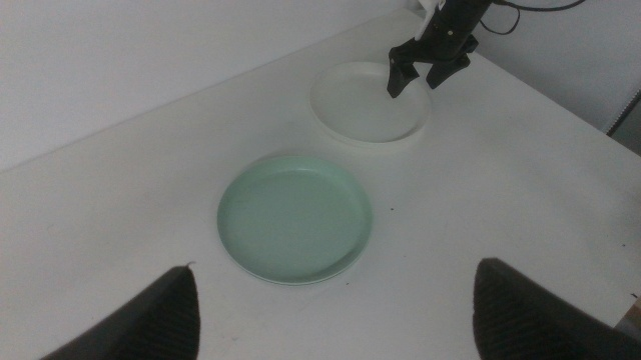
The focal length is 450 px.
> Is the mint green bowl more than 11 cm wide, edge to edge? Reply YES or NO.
YES
